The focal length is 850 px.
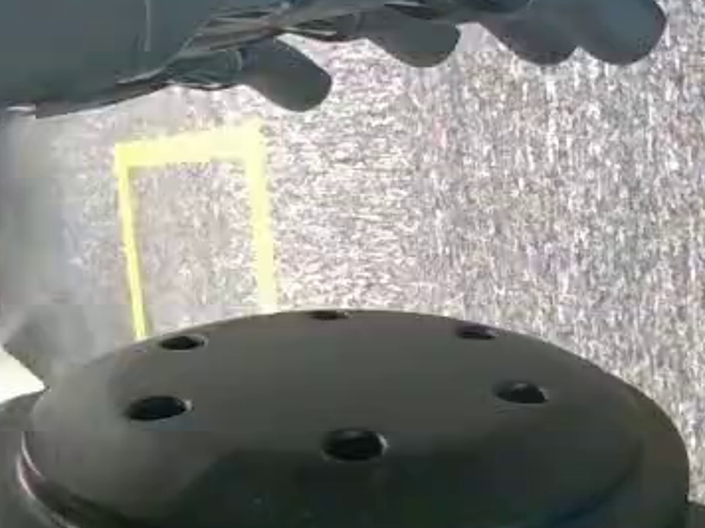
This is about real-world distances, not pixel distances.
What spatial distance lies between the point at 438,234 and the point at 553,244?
0.150m

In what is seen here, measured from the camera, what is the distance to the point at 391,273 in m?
0.912

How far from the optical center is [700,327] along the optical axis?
0.608 meters

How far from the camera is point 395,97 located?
0.869m

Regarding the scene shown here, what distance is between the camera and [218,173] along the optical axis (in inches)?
48.61

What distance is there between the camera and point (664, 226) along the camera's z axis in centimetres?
62.2

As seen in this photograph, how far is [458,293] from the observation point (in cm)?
82.6

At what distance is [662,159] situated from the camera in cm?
61.6

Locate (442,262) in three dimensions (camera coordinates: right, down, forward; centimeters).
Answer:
(9.1, -0.2, 83.9)

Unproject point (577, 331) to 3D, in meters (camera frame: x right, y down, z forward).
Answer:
(0.192, 0.057, 0.707)

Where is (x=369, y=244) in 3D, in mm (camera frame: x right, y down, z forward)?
(21, -22, 937)

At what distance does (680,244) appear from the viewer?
613 millimetres

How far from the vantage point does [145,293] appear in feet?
5.094

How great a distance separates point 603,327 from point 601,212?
95 millimetres
